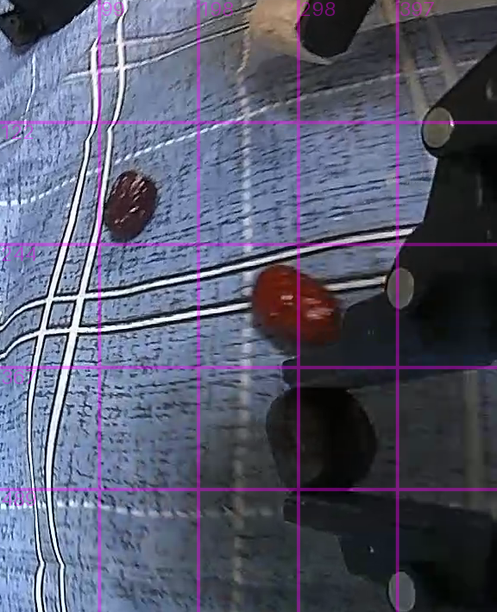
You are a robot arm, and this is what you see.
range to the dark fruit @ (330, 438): 11.1 centimetres.
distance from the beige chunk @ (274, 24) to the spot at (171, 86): 8.9 centimetres.
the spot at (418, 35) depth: 19.5 centimetres.
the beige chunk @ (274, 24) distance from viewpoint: 16.8 centimetres.
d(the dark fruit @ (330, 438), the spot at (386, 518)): 3.1 centimetres.
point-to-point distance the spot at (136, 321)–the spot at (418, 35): 16.8 centimetres.
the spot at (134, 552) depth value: 15.5 centimetres.
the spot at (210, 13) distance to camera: 25.8 centimetres.
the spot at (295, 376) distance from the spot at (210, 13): 23.0 centimetres.
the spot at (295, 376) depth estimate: 11.2 centimetres.
